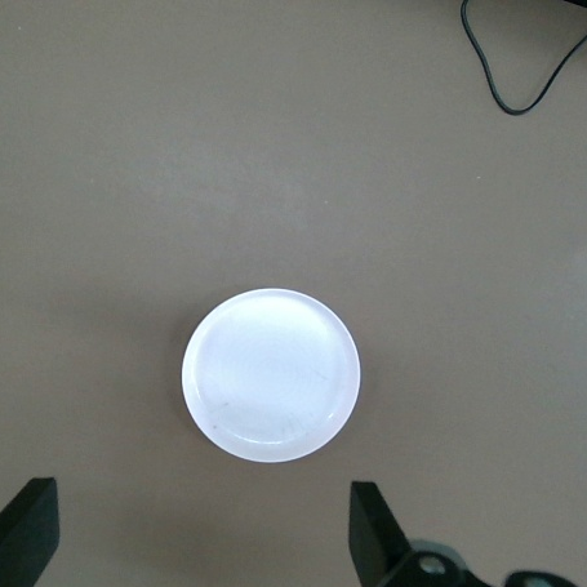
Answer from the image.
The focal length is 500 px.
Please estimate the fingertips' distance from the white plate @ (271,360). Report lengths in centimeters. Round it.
37 cm.

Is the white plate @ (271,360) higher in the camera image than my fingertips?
Yes.

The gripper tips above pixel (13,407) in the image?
No.

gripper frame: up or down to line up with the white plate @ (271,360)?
Down.

